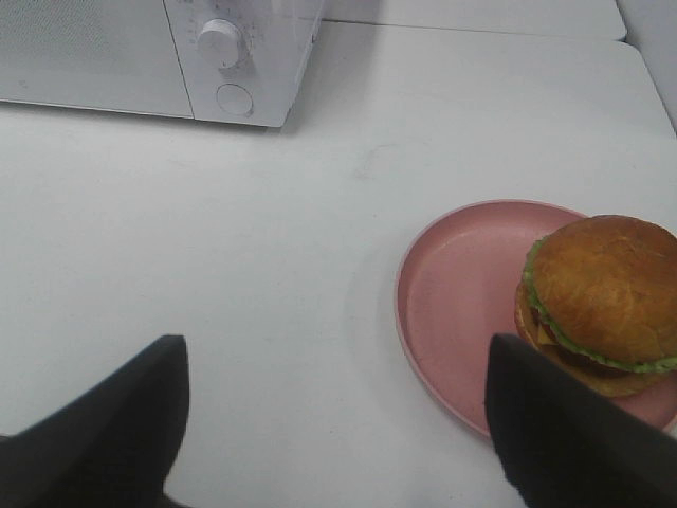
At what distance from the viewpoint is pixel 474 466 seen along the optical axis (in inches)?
13.24

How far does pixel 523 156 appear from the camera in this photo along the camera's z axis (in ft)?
1.71

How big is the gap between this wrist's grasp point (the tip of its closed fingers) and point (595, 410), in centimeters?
5.4

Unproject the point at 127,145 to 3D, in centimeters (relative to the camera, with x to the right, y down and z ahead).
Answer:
(-21.2, -8.9, 53.4)

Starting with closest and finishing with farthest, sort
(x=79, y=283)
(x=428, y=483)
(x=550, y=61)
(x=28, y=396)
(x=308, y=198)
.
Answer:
(x=428, y=483), (x=28, y=396), (x=79, y=283), (x=308, y=198), (x=550, y=61)

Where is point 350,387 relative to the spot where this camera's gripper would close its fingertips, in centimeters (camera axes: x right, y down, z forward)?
(0.8, 7.6, 24.9)

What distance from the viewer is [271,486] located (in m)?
0.33

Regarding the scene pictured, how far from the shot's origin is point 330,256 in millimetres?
442

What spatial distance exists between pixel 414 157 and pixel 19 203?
0.37 meters

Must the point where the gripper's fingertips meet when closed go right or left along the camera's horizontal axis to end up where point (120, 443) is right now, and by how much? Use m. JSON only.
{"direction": "left", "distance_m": 0.034}

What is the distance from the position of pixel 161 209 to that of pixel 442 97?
1.050ft

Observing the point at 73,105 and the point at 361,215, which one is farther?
the point at 73,105

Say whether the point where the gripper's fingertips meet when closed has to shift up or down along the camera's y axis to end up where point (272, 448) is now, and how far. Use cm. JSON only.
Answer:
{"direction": "down", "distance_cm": 10.8}

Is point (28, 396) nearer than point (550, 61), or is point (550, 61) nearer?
point (28, 396)

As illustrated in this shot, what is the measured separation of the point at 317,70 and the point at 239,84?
14.9 cm

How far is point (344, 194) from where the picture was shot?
19.26 inches

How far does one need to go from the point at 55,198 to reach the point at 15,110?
6.08 inches

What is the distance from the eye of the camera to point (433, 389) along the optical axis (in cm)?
34.8

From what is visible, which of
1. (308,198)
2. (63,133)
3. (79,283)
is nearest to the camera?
(79,283)

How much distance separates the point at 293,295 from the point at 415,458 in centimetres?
14.9

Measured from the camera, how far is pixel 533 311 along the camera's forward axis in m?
0.35

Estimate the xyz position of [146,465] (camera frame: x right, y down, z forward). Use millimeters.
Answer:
(-33, 40, 93)

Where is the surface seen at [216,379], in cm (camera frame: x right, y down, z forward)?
(-8.7, 10.3, 37.5)

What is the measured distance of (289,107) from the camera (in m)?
0.53

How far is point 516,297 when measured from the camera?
382 mm

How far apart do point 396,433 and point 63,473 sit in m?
0.31
